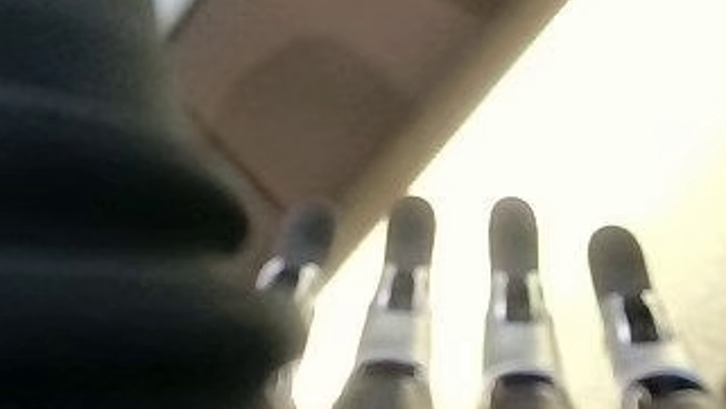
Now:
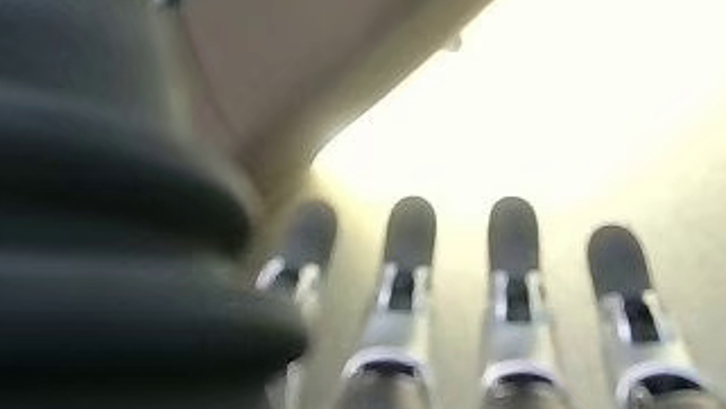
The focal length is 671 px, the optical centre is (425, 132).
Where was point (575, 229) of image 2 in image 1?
out of view
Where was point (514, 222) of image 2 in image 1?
on the gripper
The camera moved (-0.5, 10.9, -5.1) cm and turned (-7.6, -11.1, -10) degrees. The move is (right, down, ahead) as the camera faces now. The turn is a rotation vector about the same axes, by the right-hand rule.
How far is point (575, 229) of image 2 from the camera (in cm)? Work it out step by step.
Match in image 1: out of view, so can't triangulate
Depth by eye ≈ 57.9 cm
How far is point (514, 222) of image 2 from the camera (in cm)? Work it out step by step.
Match in image 1: it moves with the camera, so can't triangulate
Depth by eye ≈ 13.1 cm
